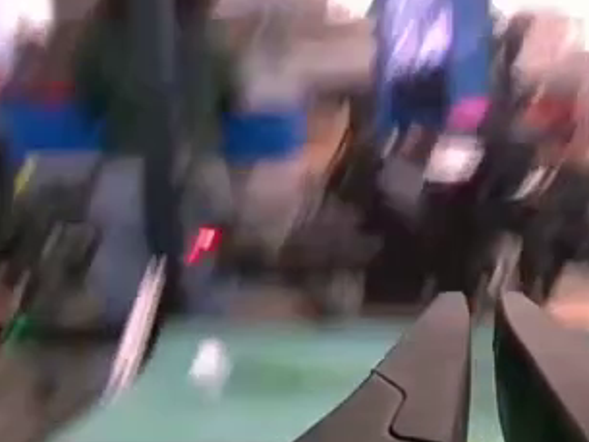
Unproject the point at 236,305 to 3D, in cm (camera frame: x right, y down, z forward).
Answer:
(-7.2, 11.5, 88.7)

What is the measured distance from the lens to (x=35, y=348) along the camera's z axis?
2.874ft

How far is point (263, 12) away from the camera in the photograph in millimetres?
2461

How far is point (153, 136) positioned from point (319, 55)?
5.878ft

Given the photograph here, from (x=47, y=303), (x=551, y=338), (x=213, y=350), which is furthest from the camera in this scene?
(x=47, y=303)

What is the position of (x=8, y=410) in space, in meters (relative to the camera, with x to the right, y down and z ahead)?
(-0.275, 0.188, 0.692)

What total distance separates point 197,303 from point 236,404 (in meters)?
0.216

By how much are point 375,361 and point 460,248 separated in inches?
6.55

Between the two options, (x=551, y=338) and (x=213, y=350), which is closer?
(x=551, y=338)

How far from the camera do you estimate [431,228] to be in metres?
0.767

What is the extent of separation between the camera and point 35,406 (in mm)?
697

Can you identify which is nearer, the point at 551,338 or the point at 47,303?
the point at 551,338

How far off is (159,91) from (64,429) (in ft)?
1.269

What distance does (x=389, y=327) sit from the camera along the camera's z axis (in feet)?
2.629

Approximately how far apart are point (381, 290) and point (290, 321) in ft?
1.040

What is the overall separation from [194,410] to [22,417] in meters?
0.162

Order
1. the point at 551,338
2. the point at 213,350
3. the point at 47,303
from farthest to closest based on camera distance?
1. the point at 47,303
2. the point at 213,350
3. the point at 551,338

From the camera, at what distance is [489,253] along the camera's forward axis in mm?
700

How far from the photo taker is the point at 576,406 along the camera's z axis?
64 millimetres

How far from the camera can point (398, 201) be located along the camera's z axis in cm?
84.3

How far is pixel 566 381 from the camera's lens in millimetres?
69

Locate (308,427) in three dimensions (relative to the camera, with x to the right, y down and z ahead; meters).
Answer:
(0.015, 0.192, 0.593)
